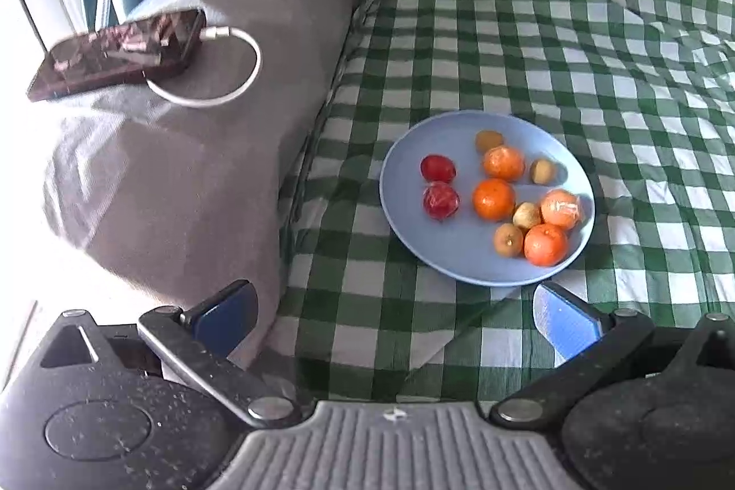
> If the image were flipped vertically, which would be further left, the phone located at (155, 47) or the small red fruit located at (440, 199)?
the phone
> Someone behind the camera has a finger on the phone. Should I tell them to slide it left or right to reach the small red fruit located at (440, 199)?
right
